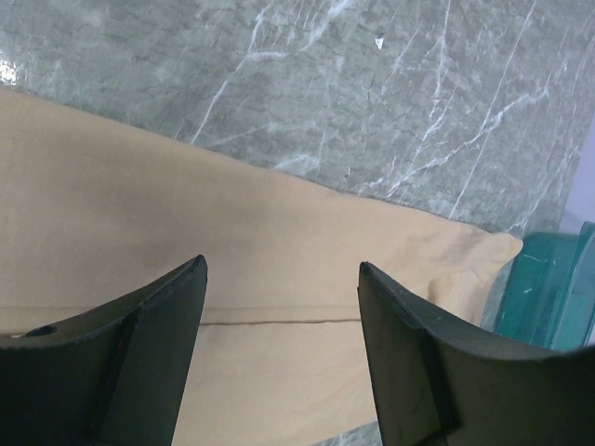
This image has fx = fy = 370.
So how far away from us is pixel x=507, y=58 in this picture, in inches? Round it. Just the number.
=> 16
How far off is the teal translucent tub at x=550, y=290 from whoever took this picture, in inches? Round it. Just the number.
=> 20
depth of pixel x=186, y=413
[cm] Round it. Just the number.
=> 24
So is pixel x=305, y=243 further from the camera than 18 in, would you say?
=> no
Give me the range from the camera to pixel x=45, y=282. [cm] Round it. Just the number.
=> 18
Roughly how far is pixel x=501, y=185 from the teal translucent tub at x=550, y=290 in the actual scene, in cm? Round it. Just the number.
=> 18
